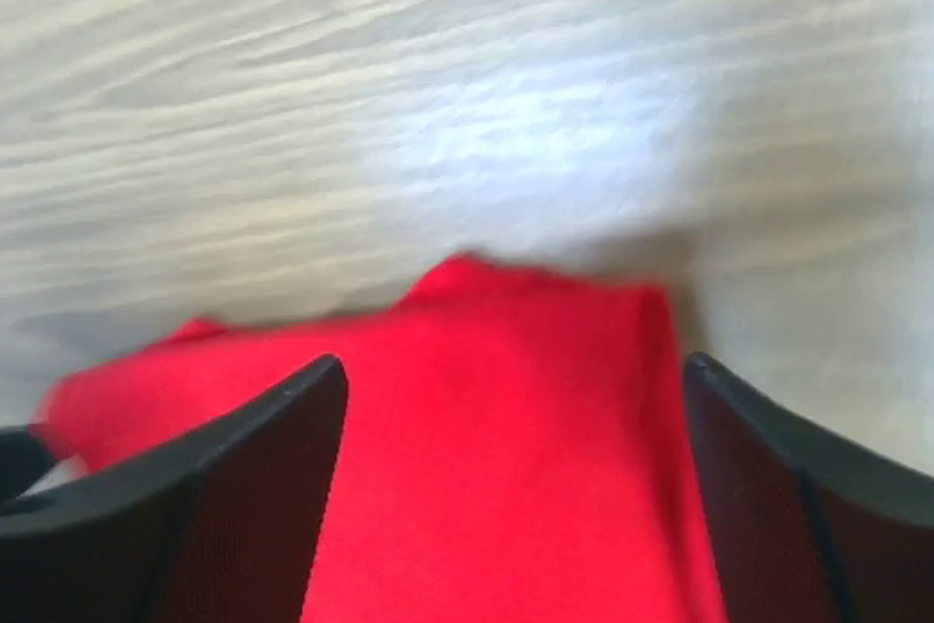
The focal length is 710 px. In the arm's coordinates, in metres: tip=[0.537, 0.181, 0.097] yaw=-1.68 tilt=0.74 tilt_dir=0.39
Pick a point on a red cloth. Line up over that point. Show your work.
Red cloth: pixel (516, 551)
Where the gripper would land: (598, 301)
Offset right in the picture ≈ -0.028 m
Offset up in the picture ≈ -0.088 m
Picture right, in the arm's axes = (cos(yaw), sin(yaw)) = (cos(-1.68), sin(-1.68)) = (-0.109, -0.994)
Picture up, in the arm's axes = (-sin(yaw), cos(yaw)) = (0.994, -0.109)
Move = offset right × picture right + offset up × picture up = -0.028 × (-0.109, -0.994) + (-0.088) × (0.994, -0.109) = (-0.084, 0.037) m
Goal = tip + move = (0.537, 0.181) + (-0.084, 0.037) = (0.453, 0.218) m
Distance to move = √((-0.084)² + 0.037²) = 0.092 m
Lined up to begin with (within 0.02 m)? 0.092 ≥ 0.02, so no
